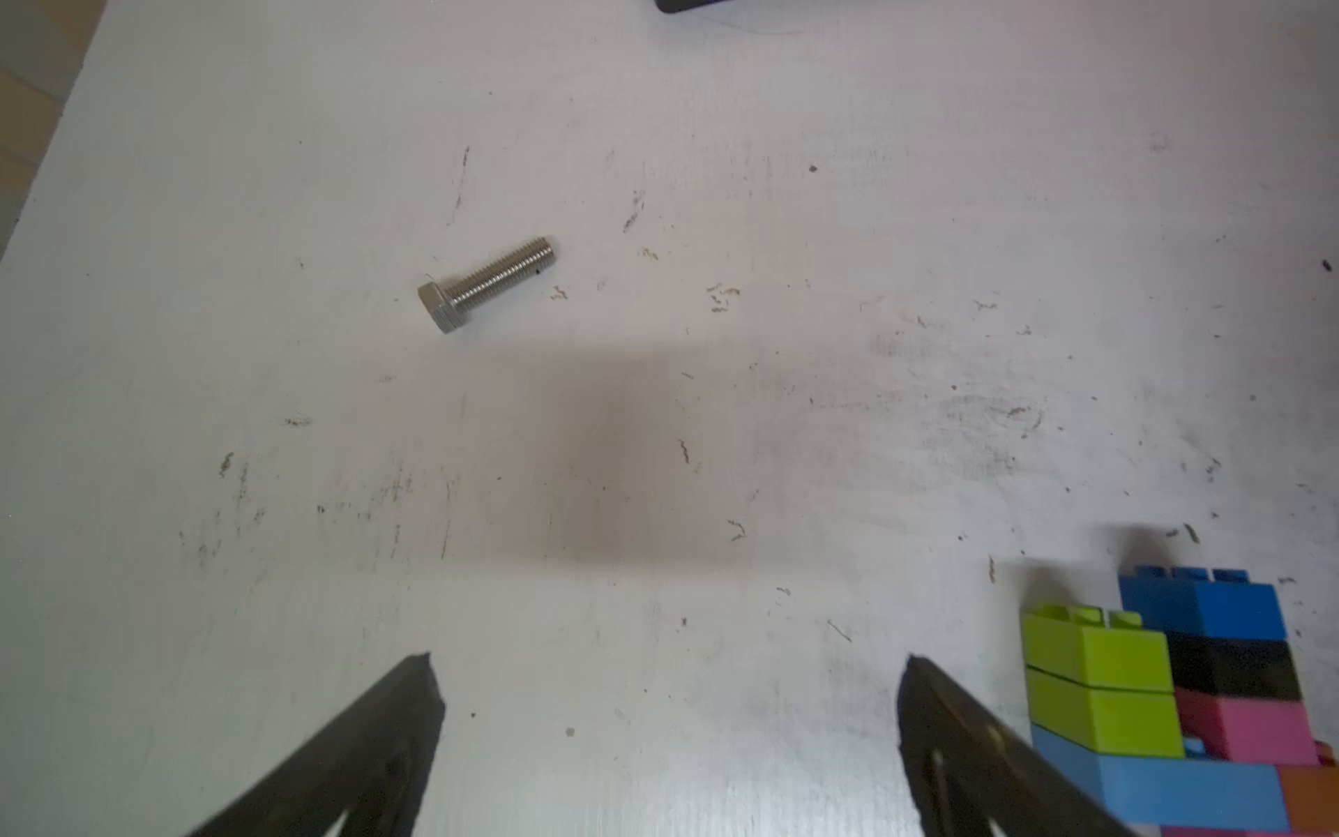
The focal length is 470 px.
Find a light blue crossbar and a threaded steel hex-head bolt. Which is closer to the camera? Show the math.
Light blue crossbar: pixel (1188, 785), depth ≈ 16.3 cm
Threaded steel hex-head bolt: pixel (485, 284), depth ≈ 22.7 cm
Depths: 16.3 < 22.7
Closer: light blue crossbar
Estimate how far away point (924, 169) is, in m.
0.260
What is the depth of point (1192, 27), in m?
0.285
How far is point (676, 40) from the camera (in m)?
0.281
